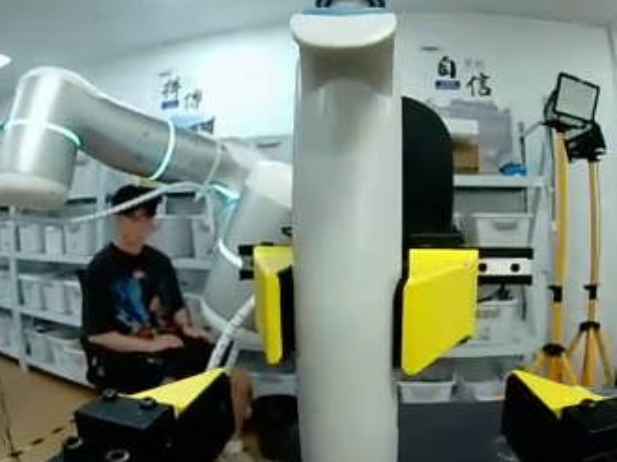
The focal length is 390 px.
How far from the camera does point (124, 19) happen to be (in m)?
2.409

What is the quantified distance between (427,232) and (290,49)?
2.694 metres

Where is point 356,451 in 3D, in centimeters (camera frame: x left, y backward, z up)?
(-0.9, -7.5, -4.7)

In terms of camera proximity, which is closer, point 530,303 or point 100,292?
point 100,292

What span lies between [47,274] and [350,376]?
333.1cm

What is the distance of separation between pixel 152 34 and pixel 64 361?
2.513 metres

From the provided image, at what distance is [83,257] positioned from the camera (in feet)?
7.548

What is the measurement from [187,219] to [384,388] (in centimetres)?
218.6

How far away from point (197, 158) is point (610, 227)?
2.481 m

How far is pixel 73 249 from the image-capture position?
234.5cm

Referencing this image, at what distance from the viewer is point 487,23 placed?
2.221 m

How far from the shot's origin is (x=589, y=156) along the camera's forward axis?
5.416 ft

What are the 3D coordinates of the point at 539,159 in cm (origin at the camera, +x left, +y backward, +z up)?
(-138.3, -207.1, 44.4)

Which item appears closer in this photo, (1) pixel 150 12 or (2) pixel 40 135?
(2) pixel 40 135

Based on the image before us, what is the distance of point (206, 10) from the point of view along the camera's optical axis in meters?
2.401

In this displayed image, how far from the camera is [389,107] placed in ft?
0.247

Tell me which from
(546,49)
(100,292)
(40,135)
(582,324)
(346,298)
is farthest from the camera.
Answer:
(546,49)

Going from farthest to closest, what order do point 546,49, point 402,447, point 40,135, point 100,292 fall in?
point 546,49, point 100,292, point 402,447, point 40,135

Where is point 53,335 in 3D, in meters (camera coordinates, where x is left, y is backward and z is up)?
(1.946, -2.435, -0.751)

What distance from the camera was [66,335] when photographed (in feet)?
8.128

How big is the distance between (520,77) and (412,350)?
8.801 ft

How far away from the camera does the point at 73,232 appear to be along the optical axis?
234.0cm

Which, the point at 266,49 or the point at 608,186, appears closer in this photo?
the point at 608,186
